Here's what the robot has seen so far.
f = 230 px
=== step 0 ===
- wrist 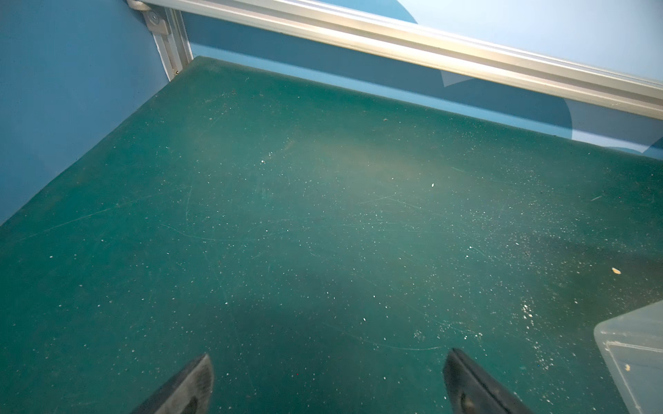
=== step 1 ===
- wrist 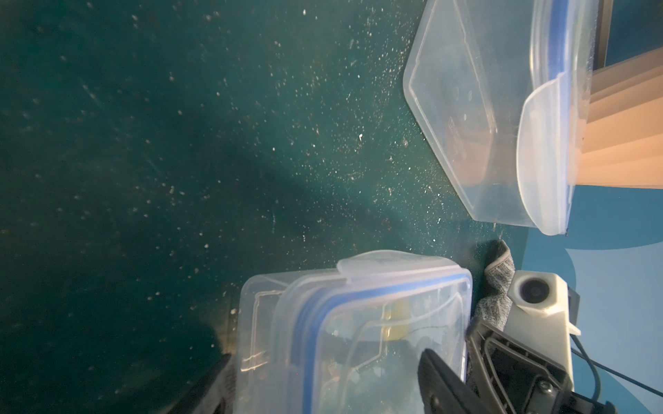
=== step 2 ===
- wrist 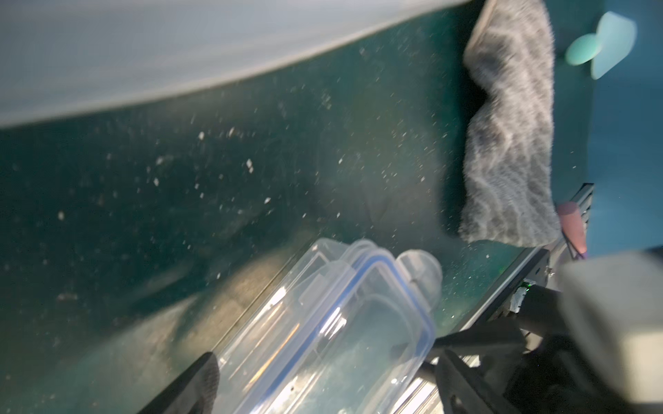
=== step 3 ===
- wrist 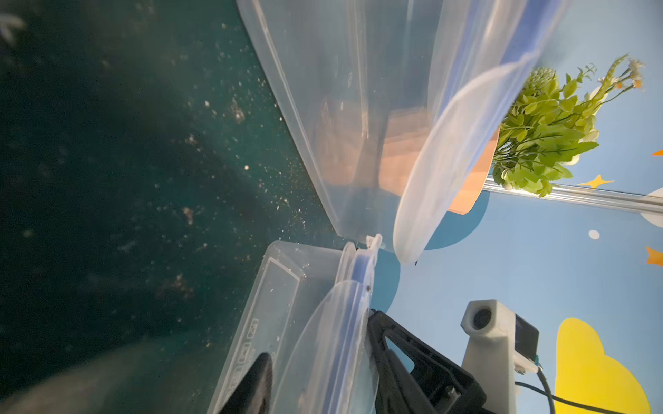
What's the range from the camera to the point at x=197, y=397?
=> 9.5cm
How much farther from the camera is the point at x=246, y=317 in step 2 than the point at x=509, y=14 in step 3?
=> 8.8cm
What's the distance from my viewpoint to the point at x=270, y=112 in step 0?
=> 29.9cm
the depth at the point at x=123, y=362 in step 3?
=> 6.3cm
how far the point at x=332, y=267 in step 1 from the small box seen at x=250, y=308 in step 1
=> 5.0cm
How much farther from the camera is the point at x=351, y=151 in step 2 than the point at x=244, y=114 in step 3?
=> 6.8cm
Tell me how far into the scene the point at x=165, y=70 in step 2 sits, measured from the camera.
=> 9.7cm
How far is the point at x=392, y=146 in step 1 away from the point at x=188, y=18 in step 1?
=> 12.8cm
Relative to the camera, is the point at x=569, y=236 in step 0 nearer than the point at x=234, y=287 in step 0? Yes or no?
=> no
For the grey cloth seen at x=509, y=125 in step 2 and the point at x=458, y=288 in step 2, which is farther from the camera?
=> the point at x=458, y=288 in step 2
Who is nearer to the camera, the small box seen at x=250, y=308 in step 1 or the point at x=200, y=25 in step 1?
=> the point at x=200, y=25 in step 1
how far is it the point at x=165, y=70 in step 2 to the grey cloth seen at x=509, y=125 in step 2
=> 23.4cm
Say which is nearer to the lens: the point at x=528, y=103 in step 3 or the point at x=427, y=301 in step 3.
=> the point at x=528, y=103 in step 3
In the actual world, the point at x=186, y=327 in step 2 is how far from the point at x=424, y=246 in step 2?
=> 18.8cm
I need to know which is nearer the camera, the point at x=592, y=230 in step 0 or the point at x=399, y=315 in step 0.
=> the point at x=399, y=315 in step 0
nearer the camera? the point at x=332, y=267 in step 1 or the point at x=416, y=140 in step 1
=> the point at x=332, y=267 in step 1
